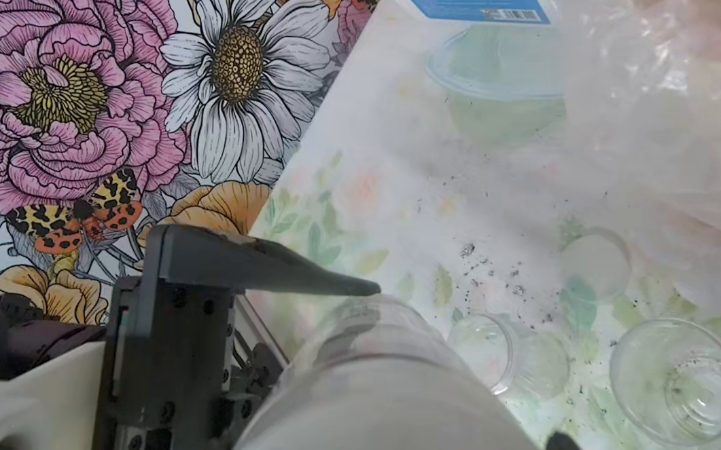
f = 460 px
Let me check the distance from the point at <557, 321> to the point at <389, 16>. In m, please. Roughly is fine.
0.47 m

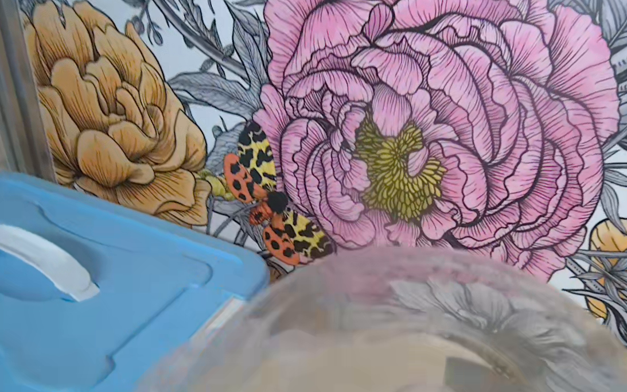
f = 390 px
Let me check the distance from the point at <618, 175> to the point at <575, 191>. In m, please. Roughly is fine.
0.03 m

